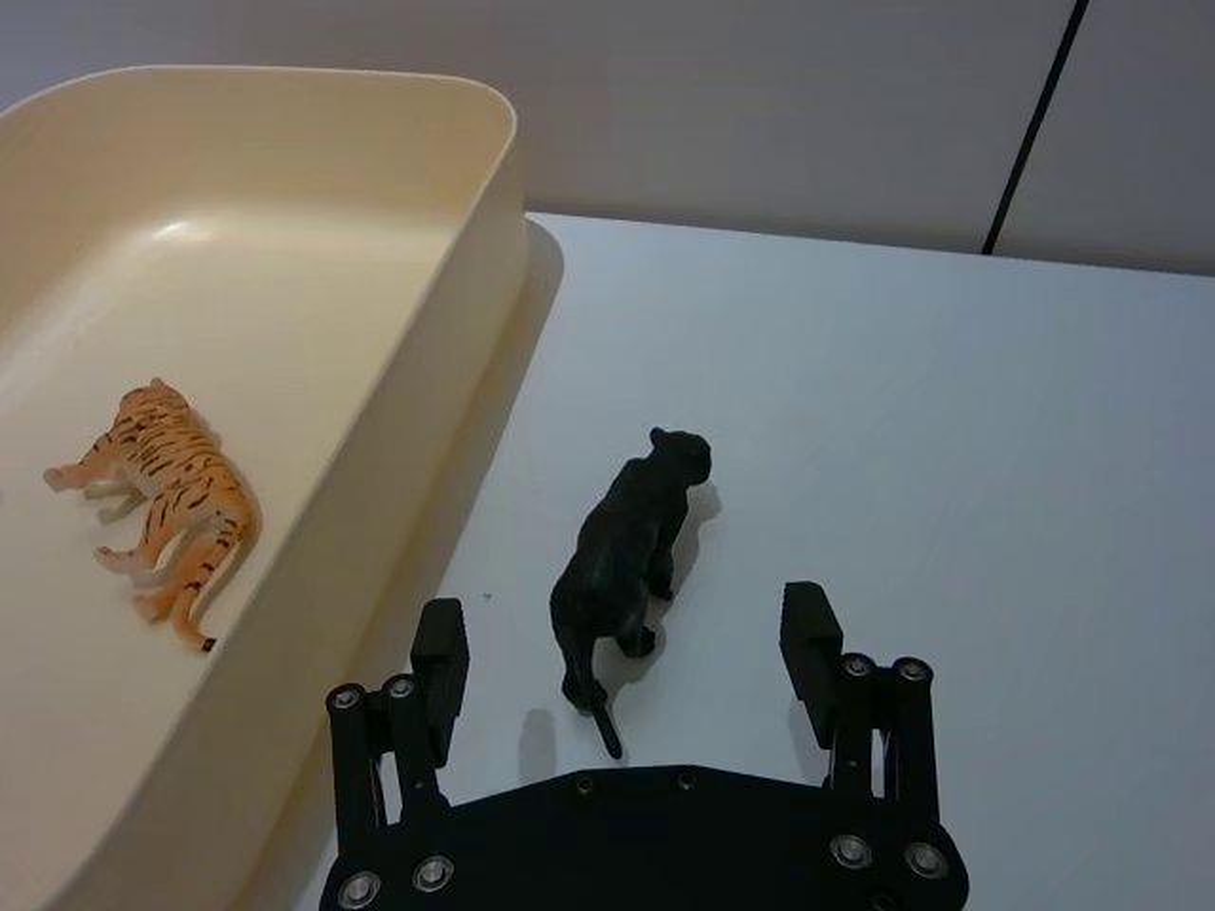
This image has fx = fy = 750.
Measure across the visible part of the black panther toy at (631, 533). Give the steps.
True span ≈ 9.0 cm
Edges: (575, 708), (664, 432)
Span in the image = √((664 − 575)² + (708 − 432)²) = 290 px
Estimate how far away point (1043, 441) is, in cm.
28.6
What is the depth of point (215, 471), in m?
0.270
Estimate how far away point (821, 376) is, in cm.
31.3
